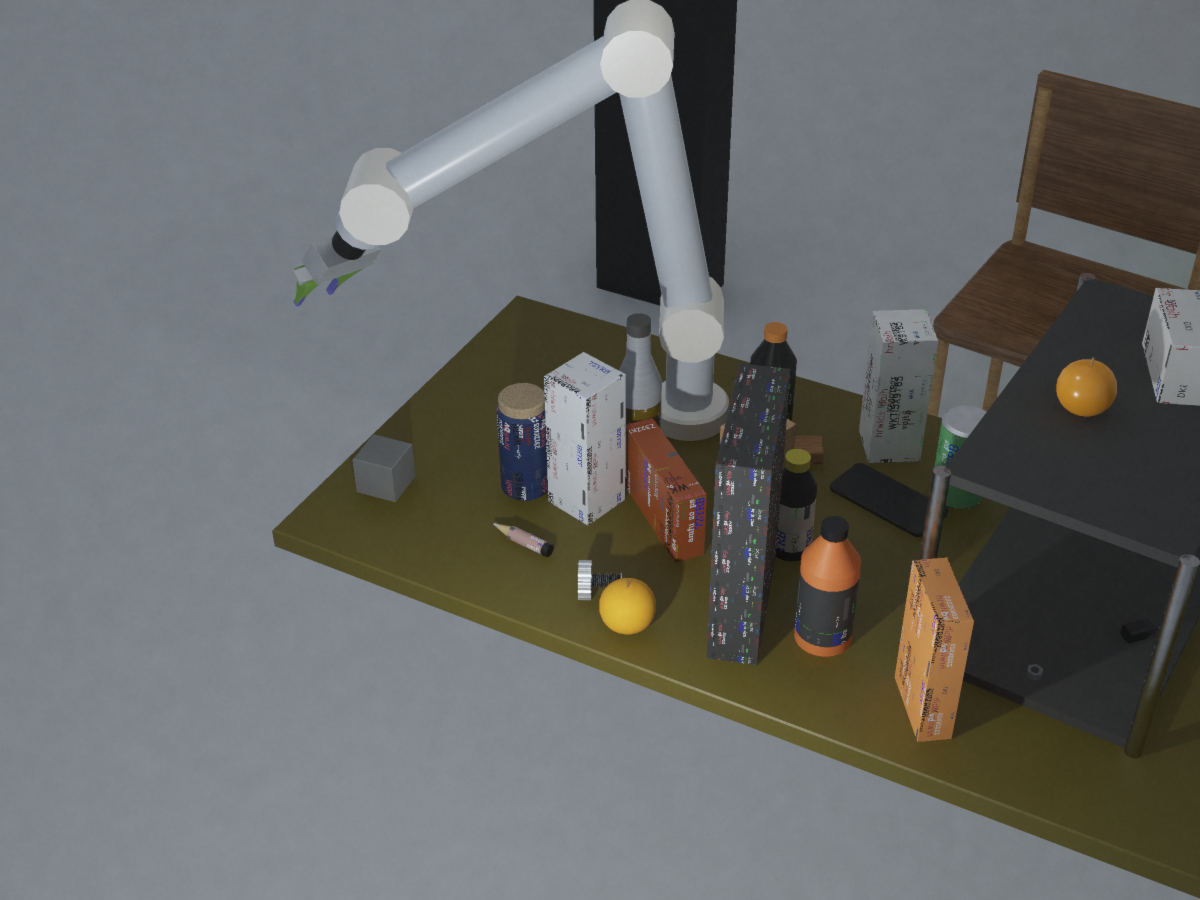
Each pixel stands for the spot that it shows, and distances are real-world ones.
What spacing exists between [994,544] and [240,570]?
1841 millimetres

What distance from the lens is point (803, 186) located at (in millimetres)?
4582

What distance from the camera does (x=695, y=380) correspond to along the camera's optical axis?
211.6cm

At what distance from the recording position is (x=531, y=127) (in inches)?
73.46

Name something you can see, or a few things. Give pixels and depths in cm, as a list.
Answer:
- marker (526, 539): 197.8 cm
- block (384, 468): 202.9 cm

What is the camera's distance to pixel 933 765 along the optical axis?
171.1 cm

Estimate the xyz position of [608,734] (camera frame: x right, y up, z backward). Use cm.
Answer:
(1.6, -52.8, -296.7)

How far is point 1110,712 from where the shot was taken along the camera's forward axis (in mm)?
1750

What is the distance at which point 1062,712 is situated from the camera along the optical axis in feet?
5.74

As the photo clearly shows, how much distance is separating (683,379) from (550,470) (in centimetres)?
23.1

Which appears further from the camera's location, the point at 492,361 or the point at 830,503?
the point at 492,361

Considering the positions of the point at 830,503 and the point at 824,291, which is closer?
the point at 830,503

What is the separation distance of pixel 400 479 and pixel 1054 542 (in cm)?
82.5

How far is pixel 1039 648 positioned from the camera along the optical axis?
1.83m

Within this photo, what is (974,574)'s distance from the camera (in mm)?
1925

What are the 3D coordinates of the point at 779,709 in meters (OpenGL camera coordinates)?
(0.199, -0.288, -1.776)

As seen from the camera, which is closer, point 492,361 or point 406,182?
point 406,182

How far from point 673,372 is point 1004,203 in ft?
8.73
